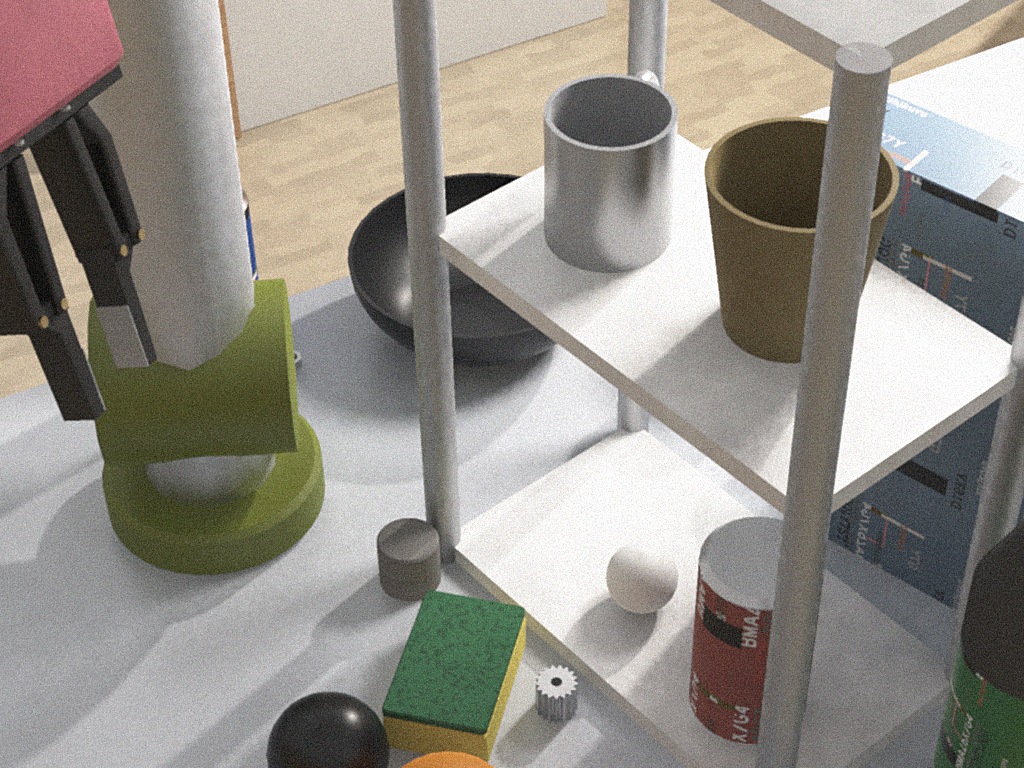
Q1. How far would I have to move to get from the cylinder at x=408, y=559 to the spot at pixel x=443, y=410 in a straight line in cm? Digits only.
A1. 10.0

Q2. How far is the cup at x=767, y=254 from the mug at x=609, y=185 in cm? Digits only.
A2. 10.7

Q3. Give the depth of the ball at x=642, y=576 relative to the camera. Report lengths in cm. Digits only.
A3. 114.3

